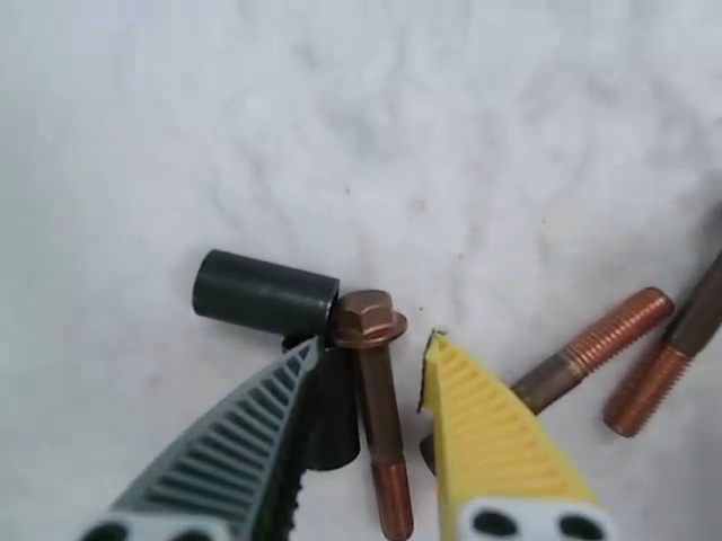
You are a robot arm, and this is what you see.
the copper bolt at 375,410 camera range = 13.4 centimeters
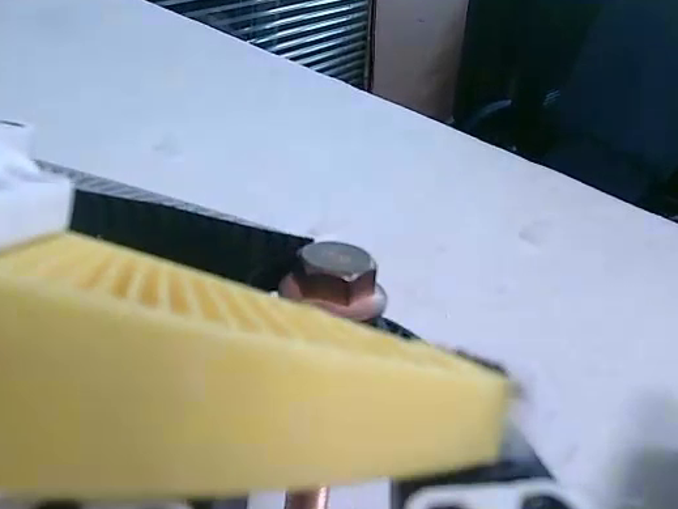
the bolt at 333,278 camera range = 10.6 centimeters
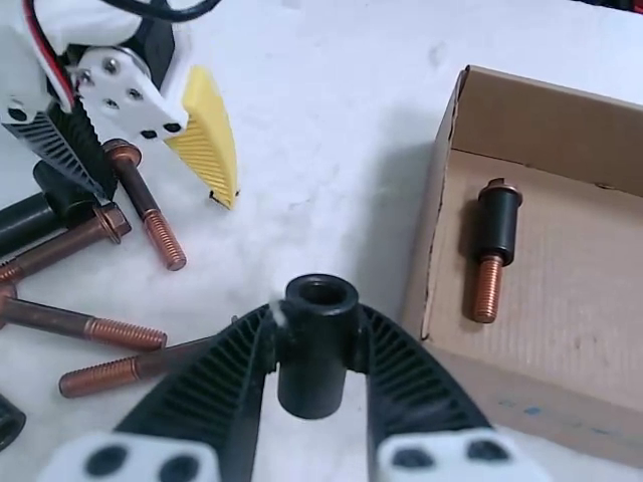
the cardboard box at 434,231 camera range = 16.7 centimeters
